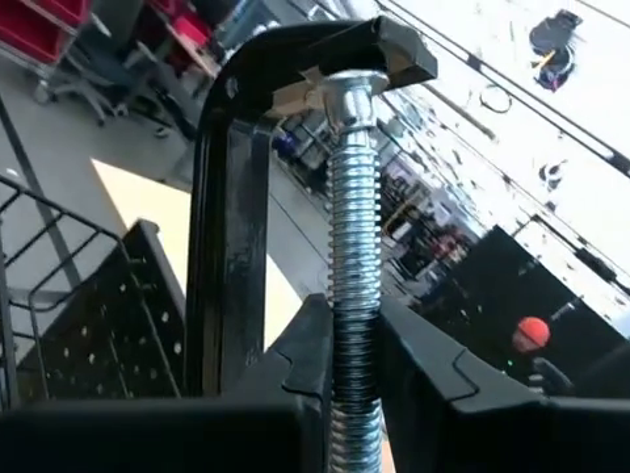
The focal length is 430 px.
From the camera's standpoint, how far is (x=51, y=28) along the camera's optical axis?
2.974 metres

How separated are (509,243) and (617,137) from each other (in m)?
1.032

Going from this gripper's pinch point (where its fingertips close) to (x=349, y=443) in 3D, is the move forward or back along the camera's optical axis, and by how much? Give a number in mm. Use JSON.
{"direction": "back", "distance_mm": 20}

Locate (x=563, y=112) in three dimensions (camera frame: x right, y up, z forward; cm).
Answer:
(183.9, 91.8, 313.8)

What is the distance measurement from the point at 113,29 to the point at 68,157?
1176mm

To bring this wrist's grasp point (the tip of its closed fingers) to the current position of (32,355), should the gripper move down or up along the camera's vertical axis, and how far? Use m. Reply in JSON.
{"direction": "down", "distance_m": 0.080}

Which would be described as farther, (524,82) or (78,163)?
(524,82)

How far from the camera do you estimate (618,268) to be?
2.963 meters

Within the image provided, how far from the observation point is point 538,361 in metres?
2.880

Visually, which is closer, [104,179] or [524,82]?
[104,179]

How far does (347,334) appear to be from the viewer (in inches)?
3.53

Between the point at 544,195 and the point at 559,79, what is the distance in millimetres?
866

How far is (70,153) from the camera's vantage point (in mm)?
2894

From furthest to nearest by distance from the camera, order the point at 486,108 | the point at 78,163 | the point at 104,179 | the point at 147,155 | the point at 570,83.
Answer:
the point at 147,155, the point at 486,108, the point at 570,83, the point at 78,163, the point at 104,179

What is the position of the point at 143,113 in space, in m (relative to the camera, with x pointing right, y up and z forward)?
(-1.699, 1.217, 4.171)

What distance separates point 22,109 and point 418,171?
120.22 inches

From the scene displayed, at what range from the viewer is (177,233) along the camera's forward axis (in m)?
1.382

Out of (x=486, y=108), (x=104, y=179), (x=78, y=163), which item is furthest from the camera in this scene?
(x=486, y=108)

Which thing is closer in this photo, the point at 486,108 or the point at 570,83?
the point at 570,83

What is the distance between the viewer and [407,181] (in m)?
3.781

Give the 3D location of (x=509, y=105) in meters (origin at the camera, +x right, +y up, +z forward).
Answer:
(1.543, 1.035, 3.364)

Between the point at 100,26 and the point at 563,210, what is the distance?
379.0cm

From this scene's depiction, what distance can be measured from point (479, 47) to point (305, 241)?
2.298 m

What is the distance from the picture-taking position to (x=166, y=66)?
12.360 feet

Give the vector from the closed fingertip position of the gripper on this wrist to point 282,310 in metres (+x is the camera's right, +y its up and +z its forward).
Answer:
(-0.122, -0.240, 1.373)

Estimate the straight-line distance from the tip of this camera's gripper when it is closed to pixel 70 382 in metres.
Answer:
0.302

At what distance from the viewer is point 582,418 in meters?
0.035
